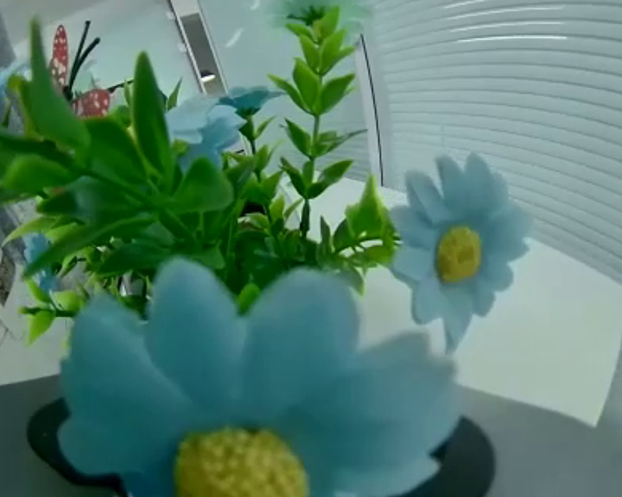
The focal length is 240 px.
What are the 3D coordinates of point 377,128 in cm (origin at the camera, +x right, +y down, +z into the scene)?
(17.7, -30.1, 58.5)

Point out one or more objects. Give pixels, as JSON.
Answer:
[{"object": "blue blossom", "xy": [246, 456]}]

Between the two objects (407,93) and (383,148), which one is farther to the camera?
(383,148)

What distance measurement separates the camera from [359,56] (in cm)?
49.0

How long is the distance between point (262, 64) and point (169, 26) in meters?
1.749

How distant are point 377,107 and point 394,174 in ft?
0.597

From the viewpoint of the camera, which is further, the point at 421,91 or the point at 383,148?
the point at 383,148

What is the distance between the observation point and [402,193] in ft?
1.677

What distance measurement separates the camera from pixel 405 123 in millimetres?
539

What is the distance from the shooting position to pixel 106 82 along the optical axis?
1.409 meters

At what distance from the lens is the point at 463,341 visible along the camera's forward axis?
0.757 feet

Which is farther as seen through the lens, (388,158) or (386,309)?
(388,158)

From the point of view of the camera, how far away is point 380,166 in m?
0.644

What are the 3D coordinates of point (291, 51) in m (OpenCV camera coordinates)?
(-0.036, -0.666, 0.686)

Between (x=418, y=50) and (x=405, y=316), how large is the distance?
507 millimetres

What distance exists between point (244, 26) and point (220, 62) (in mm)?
480

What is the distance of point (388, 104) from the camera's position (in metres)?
0.546

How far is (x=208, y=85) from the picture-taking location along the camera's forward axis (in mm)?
1912
